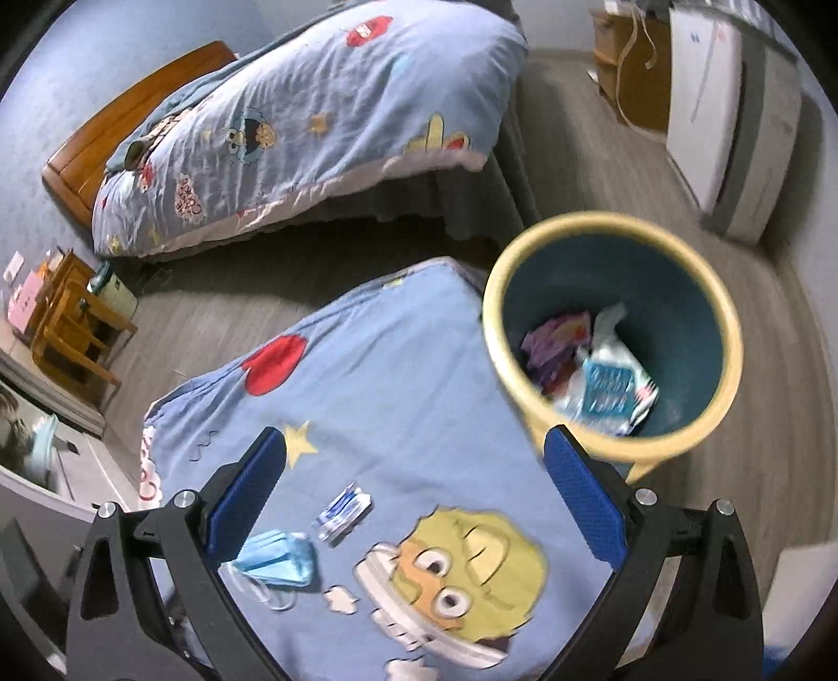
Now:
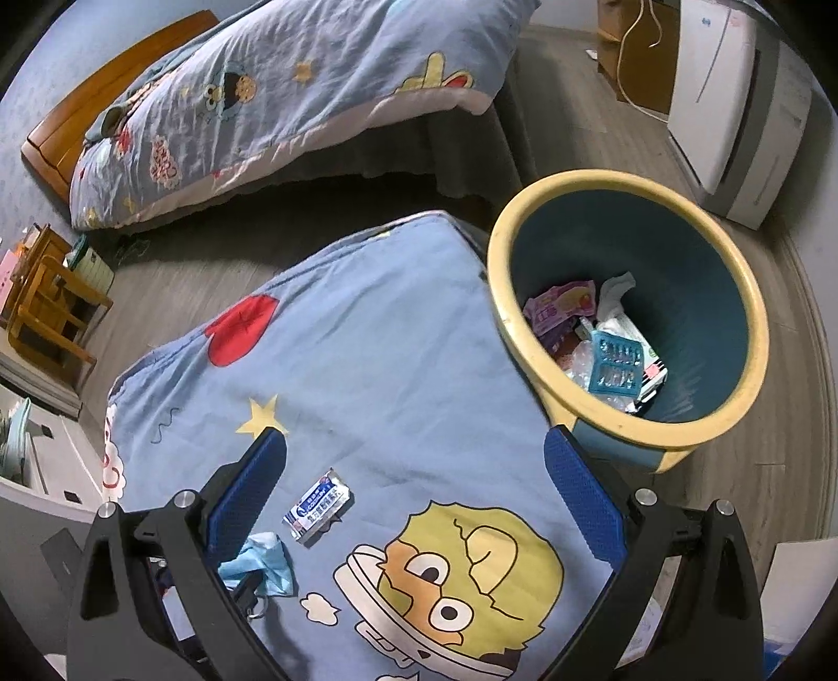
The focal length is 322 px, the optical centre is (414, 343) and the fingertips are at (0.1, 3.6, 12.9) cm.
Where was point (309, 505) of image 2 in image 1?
[335, 510]
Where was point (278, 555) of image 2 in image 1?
[306, 554]
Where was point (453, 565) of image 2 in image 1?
[454, 559]
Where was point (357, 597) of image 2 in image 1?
[373, 588]
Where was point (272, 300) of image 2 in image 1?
[302, 340]
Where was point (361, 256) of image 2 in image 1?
[378, 303]
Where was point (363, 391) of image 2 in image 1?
[381, 417]
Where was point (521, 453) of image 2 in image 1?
[513, 467]
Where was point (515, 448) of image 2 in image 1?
[508, 463]
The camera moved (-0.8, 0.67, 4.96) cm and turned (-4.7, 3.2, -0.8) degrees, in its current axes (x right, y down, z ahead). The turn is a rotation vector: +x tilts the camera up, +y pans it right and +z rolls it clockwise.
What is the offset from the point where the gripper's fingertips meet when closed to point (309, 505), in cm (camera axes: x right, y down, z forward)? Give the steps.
In image 1: (335, 510)
Lens distortion: too large to triangulate
Depth by eye ≈ 19.5 cm
Right of the camera ≈ -7.3 cm
Down from the camera ≈ 11.2 cm
From the fingertips = (right, down, depth) − fingertips = (-7.3, 11.2, 19.5) − (0.1, 3.6, 12.9) = (-7.4, 7.6, 6.6) cm
Would closing now pinch that exact spot? no
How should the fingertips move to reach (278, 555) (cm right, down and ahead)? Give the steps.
In image 1: (306, 554)
Lens distortion: significant, but it mostly cancels in the depth
Without the rotation = (306, 554) rotated by (4.7, -3.2, 0.8) degrees = (289, 520)
Parallax in y = 520 − 555 = -35 px
Pixels from centre = 520 − 343 = 177 px
Depth = (focal length × move down − pixels from centre × move ahead) ÷ parallax = (322 × 0.67 − 177 × 4.96) ÷ (-35) = (215.74 − 877.92) ÷ (-35) = -662.18 ÷ (-35) = 18.9 cm
Right of the camera ≈ -10.4 cm
Down from the camera ≈ 16.1 cm
From the fingertips = (right, down, depth) − fingertips = (-10.4, 16.1, 18.9) − (0.1, 3.6, 12.9) = (-10.5, 12.5, 6.0) cm
Would closing now pinch that exact spot? no
